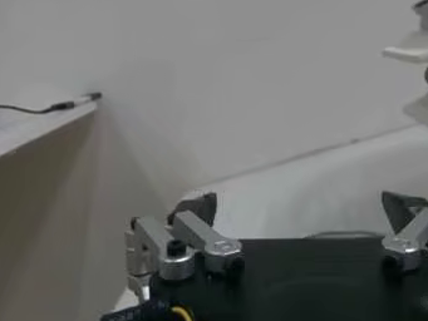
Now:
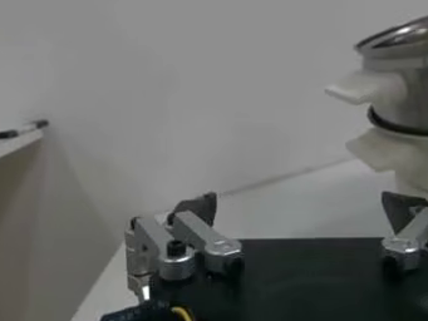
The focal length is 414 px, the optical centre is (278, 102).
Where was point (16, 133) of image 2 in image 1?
[73, 104]
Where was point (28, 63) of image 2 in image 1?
[82, 38]
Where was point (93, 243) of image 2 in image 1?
[146, 212]
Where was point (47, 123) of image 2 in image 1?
[100, 95]
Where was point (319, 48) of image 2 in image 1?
[367, 17]
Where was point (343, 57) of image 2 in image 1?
[391, 26]
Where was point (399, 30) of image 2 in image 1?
out of view
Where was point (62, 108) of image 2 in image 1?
[115, 81]
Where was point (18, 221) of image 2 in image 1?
[77, 189]
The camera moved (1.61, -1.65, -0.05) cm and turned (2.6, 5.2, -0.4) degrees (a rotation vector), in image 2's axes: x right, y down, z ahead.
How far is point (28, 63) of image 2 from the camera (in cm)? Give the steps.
Same point in image 1: (82, 38)
Lens distortion: small
Corrected for the turn = (82, 38) rotated by (-2.6, -5.2, 0.4) degrees = (36, 53)
Parallax in y = 53 - 63 = -10 px
Pixels from centre = 53 - 102 = -49 px
Depth = (focal length · move down - pixels from centre · move ahead) / parallax = (414 · (-1.65) - (-49) · (-0.05)) / (-10) = (-683.1 - 2.45) / (-10) = -685.55 / (-10) = 68.6 cm
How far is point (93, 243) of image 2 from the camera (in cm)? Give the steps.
Same point in image 1: (146, 212)
Lens distortion: small
Corrected for the turn = (146, 212) rotated by (-2.6, -5.2, 0.4) degrees = (100, 235)
Parallax in y = 235 - 243 = -8 px, too small to triangulate
Depth ≈ 73.9 cm
